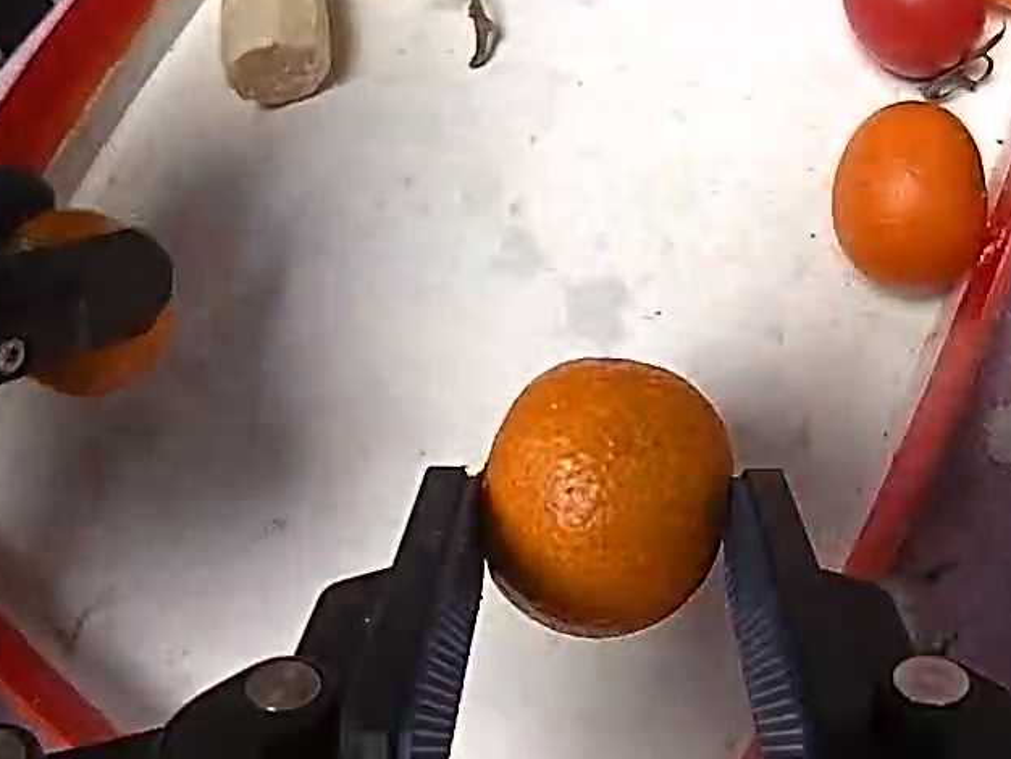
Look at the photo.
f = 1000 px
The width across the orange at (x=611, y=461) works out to 29mm.
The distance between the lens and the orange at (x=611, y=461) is 114mm.
